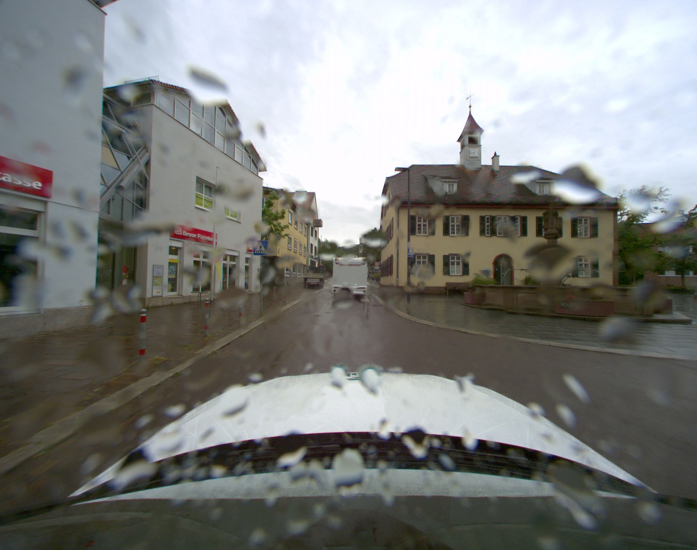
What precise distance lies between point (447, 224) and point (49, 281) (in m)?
20.7

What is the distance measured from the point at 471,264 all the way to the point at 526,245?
178 inches

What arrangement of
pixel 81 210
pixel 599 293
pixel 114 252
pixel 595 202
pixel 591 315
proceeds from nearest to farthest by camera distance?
pixel 81 210 < pixel 591 315 < pixel 599 293 < pixel 114 252 < pixel 595 202

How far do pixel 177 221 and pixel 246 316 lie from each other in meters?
7.33

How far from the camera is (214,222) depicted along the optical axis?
12.7 m

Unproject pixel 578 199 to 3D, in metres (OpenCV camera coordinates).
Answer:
(17.47, -5.70, 20.27)

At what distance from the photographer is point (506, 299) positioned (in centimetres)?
1061

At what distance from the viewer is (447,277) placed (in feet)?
66.7

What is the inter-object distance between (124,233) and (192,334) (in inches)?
307

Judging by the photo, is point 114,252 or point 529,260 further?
point 529,260

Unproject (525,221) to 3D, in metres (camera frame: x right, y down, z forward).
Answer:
(13.40, -3.96, 20.33)

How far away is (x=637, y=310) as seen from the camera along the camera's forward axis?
352 inches

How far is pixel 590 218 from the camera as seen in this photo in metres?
20.3

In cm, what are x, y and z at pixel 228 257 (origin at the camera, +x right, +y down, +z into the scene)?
(-776, -97, 1624)

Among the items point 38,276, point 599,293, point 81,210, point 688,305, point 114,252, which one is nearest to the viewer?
point 38,276

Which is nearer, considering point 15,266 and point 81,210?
point 15,266

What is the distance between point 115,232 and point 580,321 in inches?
676

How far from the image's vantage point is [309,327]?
7523mm

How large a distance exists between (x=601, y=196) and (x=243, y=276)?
27567 millimetres

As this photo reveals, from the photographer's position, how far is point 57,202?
6.48m

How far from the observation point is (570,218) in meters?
20.3

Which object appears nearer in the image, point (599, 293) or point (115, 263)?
point (599, 293)

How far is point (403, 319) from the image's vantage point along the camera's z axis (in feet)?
28.3
